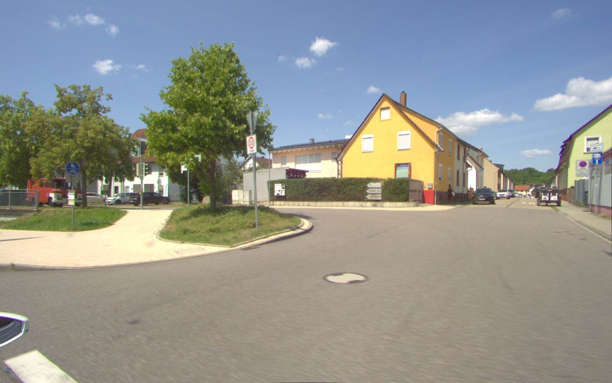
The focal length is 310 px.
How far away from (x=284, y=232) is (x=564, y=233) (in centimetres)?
957

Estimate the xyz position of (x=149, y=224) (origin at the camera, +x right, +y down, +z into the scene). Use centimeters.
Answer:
(-750, 124, 1493)

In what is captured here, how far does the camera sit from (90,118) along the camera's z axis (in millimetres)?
22499

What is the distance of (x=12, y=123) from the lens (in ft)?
83.4

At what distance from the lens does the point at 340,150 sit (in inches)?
1373

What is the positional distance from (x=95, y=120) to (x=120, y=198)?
17.7 meters

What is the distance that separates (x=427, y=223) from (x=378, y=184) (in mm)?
11066

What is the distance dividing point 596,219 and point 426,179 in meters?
12.2

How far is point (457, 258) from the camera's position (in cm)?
682

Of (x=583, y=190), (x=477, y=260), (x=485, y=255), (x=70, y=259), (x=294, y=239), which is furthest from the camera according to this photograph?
(x=583, y=190)

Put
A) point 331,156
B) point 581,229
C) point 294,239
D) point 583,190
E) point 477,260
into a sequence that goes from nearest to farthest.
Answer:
point 477,260 → point 294,239 → point 581,229 → point 583,190 → point 331,156

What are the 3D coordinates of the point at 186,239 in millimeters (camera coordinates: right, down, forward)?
(-3870, 1317, 10114)

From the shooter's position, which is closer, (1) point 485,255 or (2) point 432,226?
(1) point 485,255

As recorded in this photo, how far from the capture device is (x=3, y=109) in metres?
26.5

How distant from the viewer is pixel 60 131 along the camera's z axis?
23.1 m

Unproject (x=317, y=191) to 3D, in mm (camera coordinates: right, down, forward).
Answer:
(975, -500, 27441)

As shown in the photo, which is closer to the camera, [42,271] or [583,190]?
[42,271]

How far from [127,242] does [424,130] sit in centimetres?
2505

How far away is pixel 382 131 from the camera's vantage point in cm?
2903

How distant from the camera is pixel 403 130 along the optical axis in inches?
1097

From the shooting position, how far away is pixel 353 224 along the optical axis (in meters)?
14.0

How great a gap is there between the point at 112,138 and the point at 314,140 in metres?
24.9

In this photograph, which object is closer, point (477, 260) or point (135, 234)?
point (477, 260)
